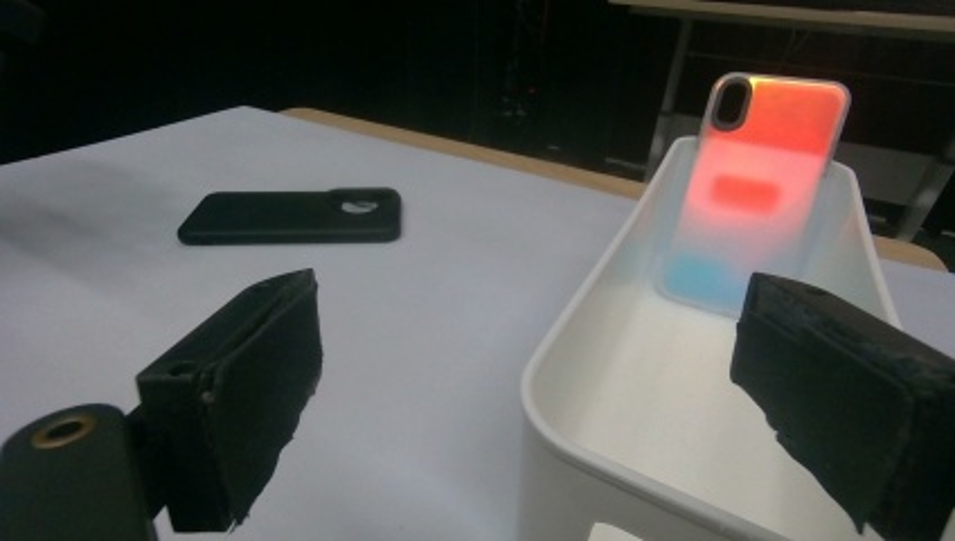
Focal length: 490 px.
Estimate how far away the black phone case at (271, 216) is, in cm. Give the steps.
Real size ~ 16.3 cm
Edges: (185, 218), (399, 214)
Apparent size = sqrt((399 - 185)**2 + (218 - 214)**2) = 214 px
Distance = focal length * real size / apparent size = 490 * 16.3 / 214 = 37.3 cm
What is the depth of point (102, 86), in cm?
103.9
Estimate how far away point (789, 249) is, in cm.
29.6
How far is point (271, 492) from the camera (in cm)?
20.0
